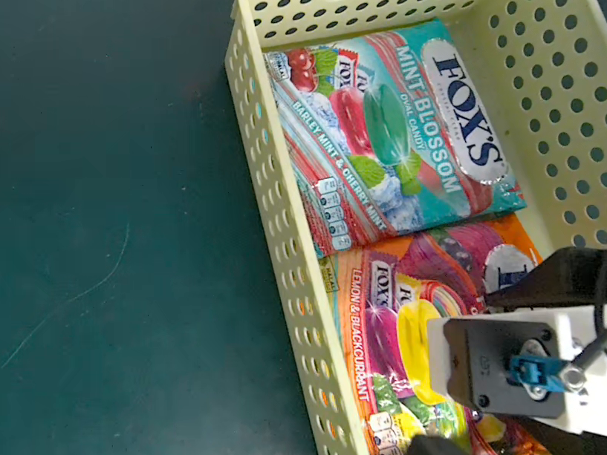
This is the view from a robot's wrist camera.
Query: Could you estimate how far point column 284, row 326 is from the camera? In millimetres, please.
Result: That's 320mm.
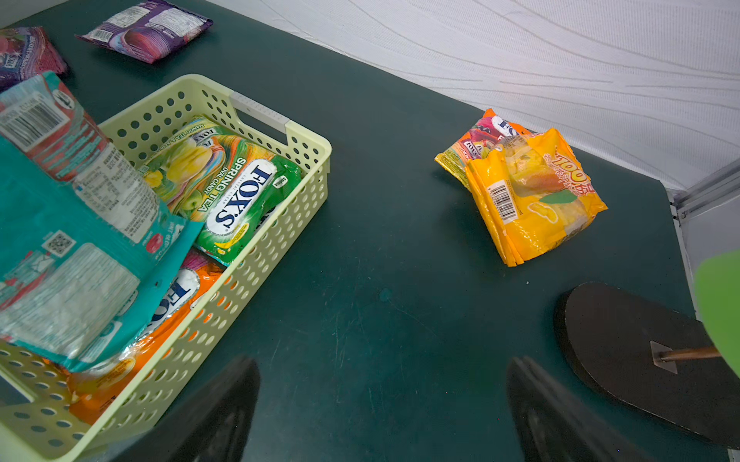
Query: Could you estimate how far point column 410, row 93 is from the camera? In millimetres, please.
Result: That's 506mm.
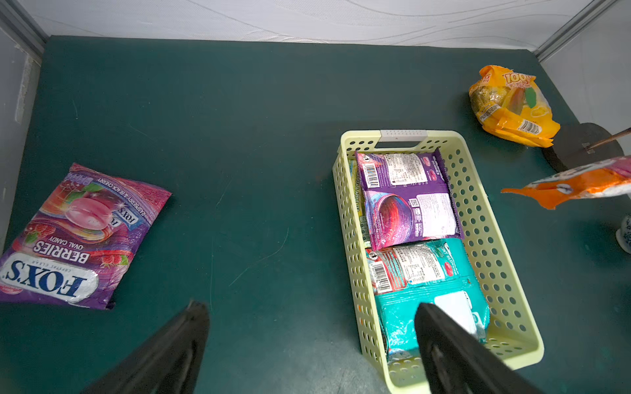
Query: Could you estimate how far point column 201, row 174 is from the camera? In millimetres, please.
Result: That's 341mm.
